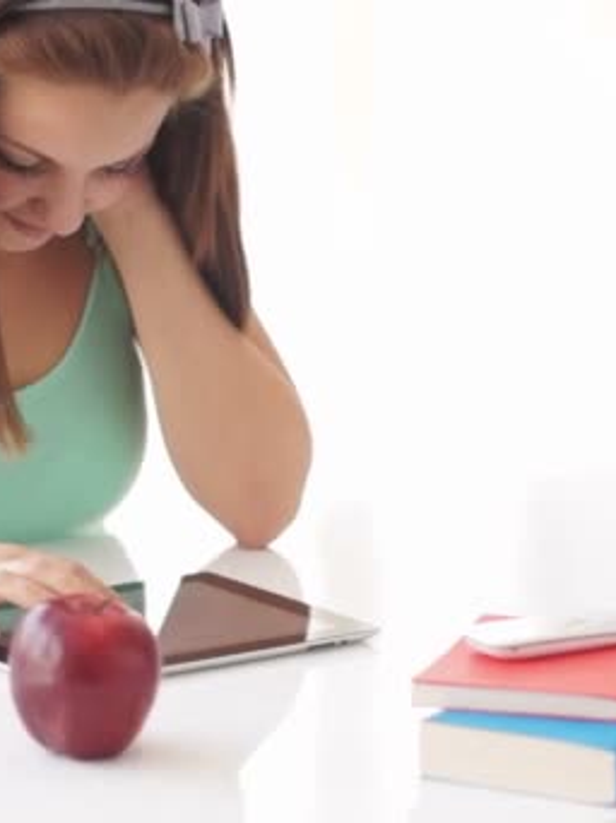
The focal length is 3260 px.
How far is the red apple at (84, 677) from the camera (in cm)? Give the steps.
Edge pixels: (82, 594), (82, 761)
True span: about 9.0 cm
Span in pixels = 761 - 594 = 167 px
Depth = focal length * true span / span in pixels = 3260 * 9.0 / 167 = 175.7 cm
